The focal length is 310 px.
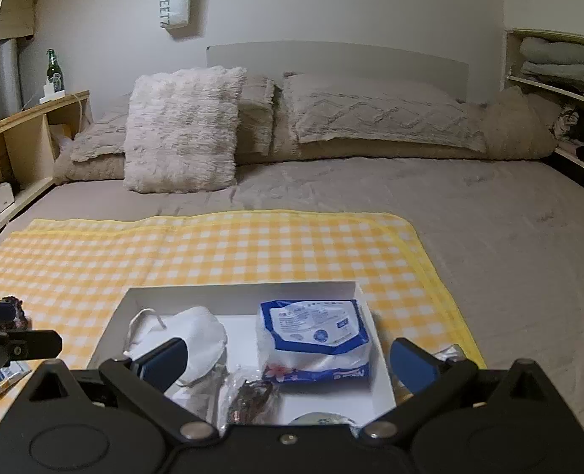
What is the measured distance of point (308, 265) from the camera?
512 millimetres

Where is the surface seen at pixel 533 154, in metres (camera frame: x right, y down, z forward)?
(0.976, -0.360, 0.964)

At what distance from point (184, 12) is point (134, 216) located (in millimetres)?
822

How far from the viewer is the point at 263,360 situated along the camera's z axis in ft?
1.029

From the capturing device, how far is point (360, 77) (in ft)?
3.701

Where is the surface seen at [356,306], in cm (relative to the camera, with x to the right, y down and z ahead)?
(7.2, 7.7, 34.1)

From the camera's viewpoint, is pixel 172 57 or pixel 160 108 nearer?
pixel 160 108

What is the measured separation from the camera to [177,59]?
3.541ft

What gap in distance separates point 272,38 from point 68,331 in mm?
1201

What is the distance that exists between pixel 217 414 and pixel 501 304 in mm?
431

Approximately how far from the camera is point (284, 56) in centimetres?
111.9

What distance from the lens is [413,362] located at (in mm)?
103

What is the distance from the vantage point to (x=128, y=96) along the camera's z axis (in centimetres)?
98.6

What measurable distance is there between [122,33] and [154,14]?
6.20 inches

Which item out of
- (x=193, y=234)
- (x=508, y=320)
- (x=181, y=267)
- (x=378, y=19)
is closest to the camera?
(x=508, y=320)

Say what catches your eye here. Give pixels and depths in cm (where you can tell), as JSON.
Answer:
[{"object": "small foil packet", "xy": [449, 354]}, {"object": "white face mask", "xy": [196, 330], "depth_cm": 35.6}, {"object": "blue-and-white tissue pack", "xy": [314, 337], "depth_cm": 31.5}, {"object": "shallow white box", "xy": [243, 291], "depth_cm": 40.0}]

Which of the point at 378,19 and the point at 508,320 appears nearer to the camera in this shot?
the point at 508,320

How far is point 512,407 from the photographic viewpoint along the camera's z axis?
5.1 centimetres
